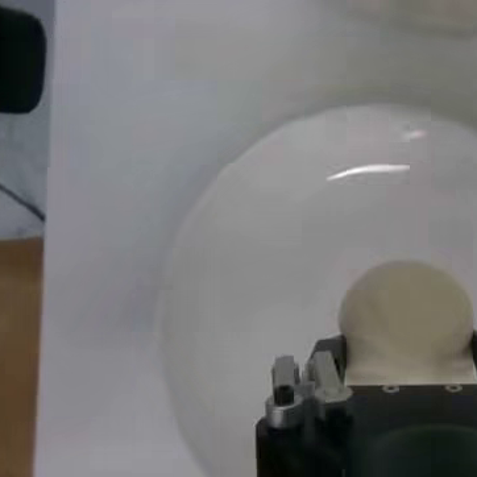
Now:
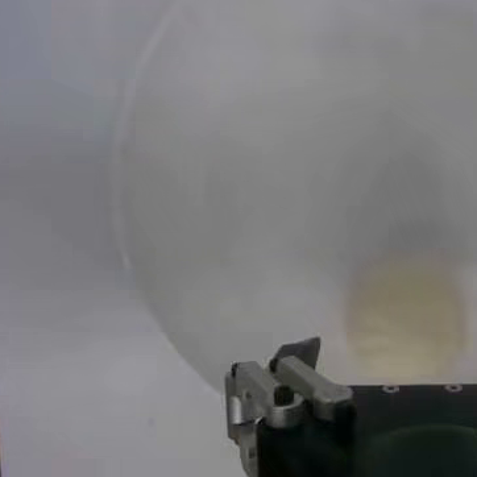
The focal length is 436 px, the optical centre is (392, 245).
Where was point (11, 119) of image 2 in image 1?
[80, 256]
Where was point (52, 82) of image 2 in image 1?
[115, 227]
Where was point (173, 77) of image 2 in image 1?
[212, 230]
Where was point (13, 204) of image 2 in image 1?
[73, 325]
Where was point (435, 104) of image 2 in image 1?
[426, 246]
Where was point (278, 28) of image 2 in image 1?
[299, 189]
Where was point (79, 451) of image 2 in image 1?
out of view
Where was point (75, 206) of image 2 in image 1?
[122, 327]
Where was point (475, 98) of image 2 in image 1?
[459, 241]
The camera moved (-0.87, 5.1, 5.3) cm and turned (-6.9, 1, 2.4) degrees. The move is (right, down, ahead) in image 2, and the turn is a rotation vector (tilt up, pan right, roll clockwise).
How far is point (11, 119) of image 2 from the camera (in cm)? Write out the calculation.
Same point in image 1: (80, 256)
Lens distortion: too large to triangulate
Depth by eye: about 23.6 cm
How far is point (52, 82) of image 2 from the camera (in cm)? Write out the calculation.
Same point in image 1: (115, 227)
Lens distortion: too large to triangulate
Depth by eye: about 23.8 cm
